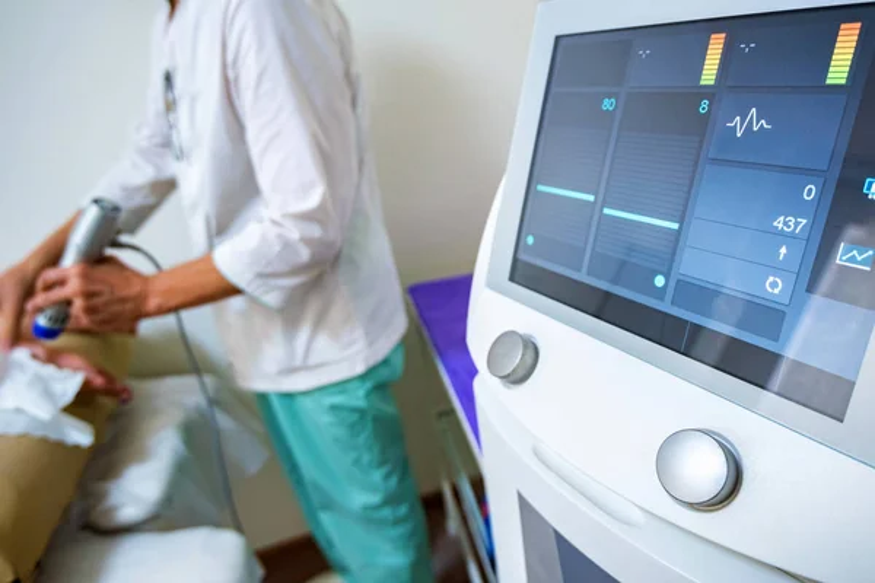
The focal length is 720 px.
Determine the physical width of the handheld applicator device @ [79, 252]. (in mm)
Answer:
About 49 millimetres, judging by the image.
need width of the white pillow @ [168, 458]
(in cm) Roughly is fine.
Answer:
Just about 31 centimetres.
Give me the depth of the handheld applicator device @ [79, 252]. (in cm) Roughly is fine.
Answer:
103 centimetres from the camera.
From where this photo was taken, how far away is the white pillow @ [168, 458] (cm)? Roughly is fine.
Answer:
It's 110 centimetres away.
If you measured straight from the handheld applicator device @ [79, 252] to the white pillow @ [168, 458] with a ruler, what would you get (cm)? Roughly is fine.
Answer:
Straight line: 33 centimetres.
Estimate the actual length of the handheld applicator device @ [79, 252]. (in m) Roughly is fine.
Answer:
0.22 metres or so.
